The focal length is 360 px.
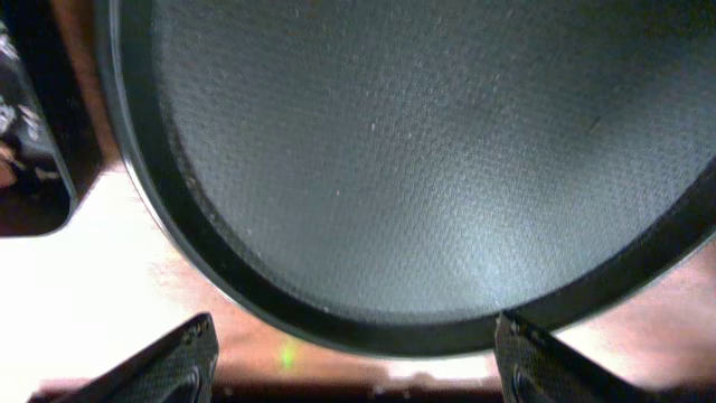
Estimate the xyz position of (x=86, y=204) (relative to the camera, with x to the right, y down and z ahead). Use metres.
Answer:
(-0.158, 0.001, 0.209)

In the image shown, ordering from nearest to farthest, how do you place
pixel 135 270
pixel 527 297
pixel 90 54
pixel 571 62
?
pixel 90 54, pixel 571 62, pixel 135 270, pixel 527 297

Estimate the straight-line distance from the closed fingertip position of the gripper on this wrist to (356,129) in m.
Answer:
0.127

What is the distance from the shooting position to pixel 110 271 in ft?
0.769

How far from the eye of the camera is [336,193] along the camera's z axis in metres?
0.217

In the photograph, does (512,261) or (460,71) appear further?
(512,261)

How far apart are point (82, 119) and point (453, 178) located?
0.198m

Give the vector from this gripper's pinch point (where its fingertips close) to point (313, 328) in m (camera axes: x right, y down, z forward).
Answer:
(-0.029, 0.050, 0.144)

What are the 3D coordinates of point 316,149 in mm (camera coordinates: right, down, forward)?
(-24, -29, 203)

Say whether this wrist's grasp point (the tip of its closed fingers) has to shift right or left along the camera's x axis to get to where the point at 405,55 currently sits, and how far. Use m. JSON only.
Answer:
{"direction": "right", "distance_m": 0.025}

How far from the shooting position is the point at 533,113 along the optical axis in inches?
8.00

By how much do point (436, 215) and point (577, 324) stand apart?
0.469 feet

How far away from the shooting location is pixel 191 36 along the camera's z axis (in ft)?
0.558

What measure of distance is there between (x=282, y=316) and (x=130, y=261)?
0.105 meters

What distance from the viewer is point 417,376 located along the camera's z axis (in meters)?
0.317

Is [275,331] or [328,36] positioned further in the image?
[275,331]

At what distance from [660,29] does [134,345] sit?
0.388 meters

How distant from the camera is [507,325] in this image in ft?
0.289

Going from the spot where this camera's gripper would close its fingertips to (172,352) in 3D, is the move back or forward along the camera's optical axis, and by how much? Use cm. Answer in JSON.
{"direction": "back", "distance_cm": 2.2}

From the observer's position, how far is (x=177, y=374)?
0.245ft

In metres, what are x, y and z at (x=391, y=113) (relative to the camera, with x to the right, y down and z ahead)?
(0.017, -0.048, 0.197)

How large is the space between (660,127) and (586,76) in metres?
0.063

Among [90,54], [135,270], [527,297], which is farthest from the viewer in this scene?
[527,297]

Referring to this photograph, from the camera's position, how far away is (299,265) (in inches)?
9.49

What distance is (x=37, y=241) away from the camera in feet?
0.719

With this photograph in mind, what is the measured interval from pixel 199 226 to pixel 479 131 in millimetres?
170

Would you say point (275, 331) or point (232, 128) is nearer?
point (232, 128)
